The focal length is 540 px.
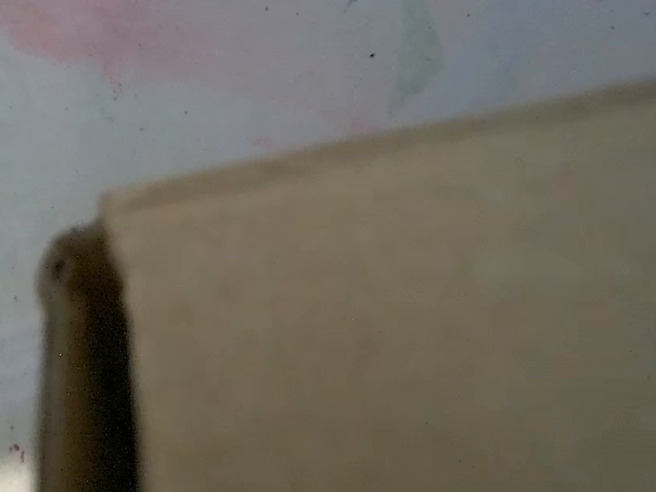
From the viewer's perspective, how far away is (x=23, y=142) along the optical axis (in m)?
0.12

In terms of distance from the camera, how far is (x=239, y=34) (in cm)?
14.3

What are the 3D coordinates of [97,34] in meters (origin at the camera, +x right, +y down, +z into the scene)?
(-0.058, -0.050, 0.130)

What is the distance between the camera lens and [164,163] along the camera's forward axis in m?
0.13

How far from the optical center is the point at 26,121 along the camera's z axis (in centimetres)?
12.2

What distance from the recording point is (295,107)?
0.15 metres

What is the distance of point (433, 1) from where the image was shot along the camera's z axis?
0.536ft

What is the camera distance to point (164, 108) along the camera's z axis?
5.32 inches

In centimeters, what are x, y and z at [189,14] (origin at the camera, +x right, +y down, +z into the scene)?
(-3.6, -5.5, 13.9)

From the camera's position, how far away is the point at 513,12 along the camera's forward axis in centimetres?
17.2

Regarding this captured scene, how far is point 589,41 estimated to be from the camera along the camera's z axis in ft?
0.59
